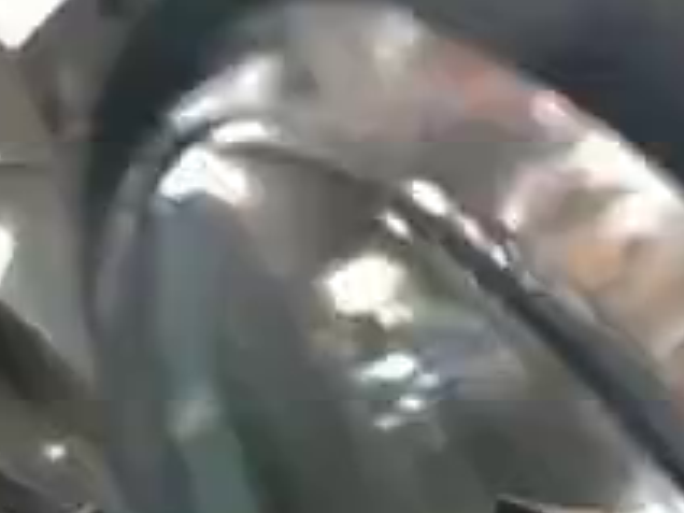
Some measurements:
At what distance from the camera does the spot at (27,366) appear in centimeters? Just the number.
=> 52.3
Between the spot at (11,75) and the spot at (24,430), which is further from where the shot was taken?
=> spot at (11,75)
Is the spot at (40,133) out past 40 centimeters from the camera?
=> Yes.
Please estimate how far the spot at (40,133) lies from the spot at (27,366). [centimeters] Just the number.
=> 20.8
